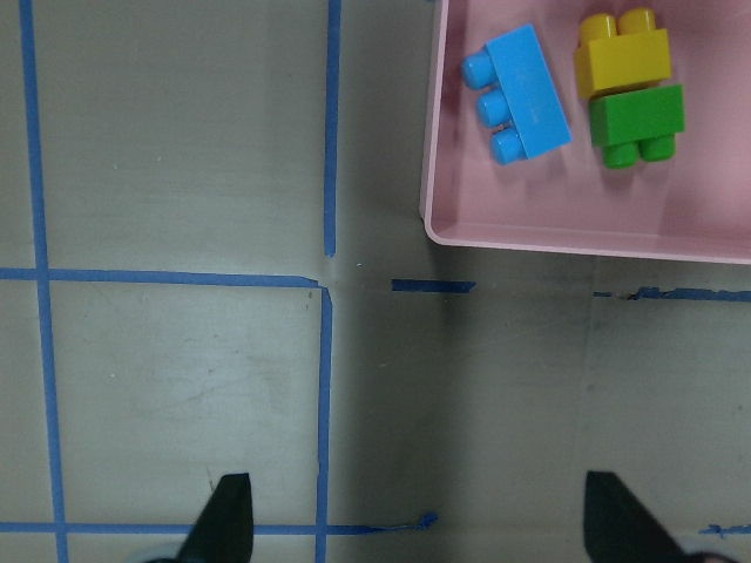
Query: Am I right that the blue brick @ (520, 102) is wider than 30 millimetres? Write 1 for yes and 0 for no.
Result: 1
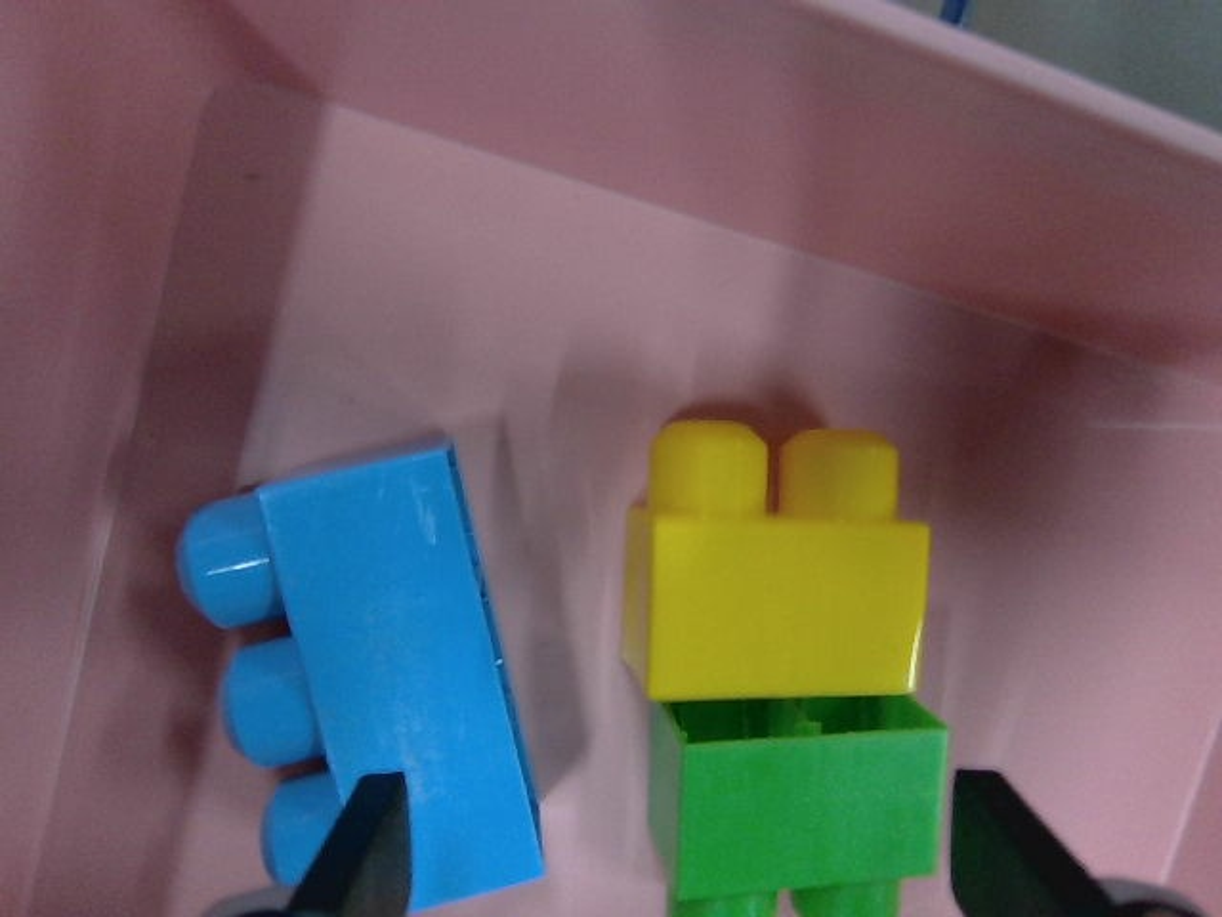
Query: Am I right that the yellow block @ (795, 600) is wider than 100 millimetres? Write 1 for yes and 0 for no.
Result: 0
